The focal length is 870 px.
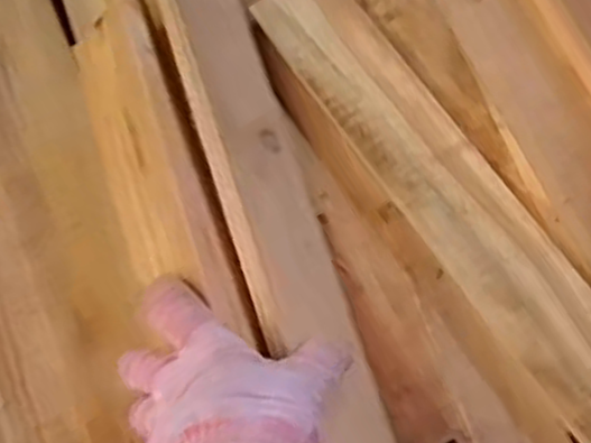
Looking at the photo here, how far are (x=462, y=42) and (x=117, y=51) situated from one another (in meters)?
0.228

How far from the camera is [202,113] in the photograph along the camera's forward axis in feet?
1.796

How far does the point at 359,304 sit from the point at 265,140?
120mm

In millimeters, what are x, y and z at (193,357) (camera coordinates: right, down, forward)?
(-51, 70, 458)

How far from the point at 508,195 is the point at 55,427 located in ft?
1.029

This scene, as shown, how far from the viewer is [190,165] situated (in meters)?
0.542

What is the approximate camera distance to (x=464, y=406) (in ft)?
1.701

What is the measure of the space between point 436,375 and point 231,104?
21.1cm

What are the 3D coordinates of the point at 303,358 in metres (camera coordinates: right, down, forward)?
(0.005, 0.072, 0.462)

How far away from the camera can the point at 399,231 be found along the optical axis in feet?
1.841

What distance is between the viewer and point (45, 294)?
589 mm

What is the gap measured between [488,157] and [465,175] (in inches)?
1.05

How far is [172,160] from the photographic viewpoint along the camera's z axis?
0.540 meters

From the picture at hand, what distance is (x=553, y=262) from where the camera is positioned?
1.702 ft

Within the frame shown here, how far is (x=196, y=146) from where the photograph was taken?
55.5 cm

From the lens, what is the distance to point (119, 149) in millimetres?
573

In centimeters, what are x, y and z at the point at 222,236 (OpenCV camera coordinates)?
(-4.1, 0.9, 52.7)
